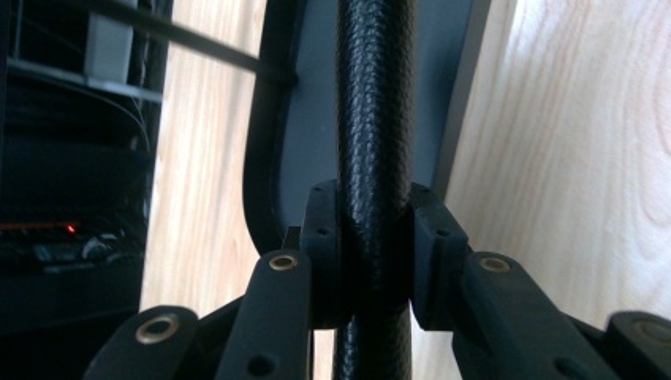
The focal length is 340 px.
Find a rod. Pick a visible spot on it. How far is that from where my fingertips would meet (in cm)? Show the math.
Where the fingertips would meet: pixel (364, 213), depth: about 11.4 cm
Rod: pixel (374, 95), depth: about 8.9 cm
Ahead = object depth - fingertip depth = 8.9 - 11.4 = -2.5 cm
Right of the fingertips: about 0.0 cm
Down from the fingertips: about -3.2 cm
Straight-line distance = sqrt(ahead^2 + right^2 + down^2) = sqrt((-2.5)^2 + 0.0^2 + (-3.2)^2) = 4.1 cm
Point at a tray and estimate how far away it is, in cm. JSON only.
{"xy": [306, 119], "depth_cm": 27.3}
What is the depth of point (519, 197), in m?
0.183
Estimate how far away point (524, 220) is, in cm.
18.1
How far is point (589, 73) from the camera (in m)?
0.164
